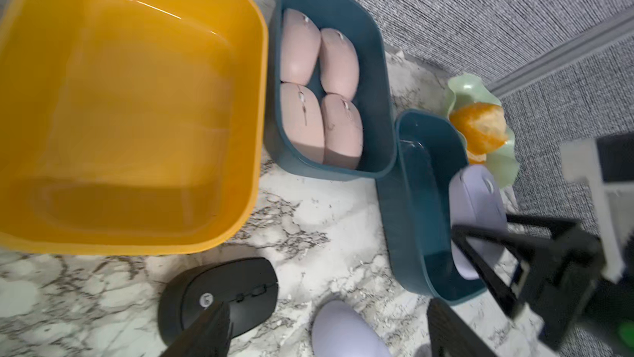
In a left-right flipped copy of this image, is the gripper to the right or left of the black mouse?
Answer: left
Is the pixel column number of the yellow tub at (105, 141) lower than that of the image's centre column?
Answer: yes
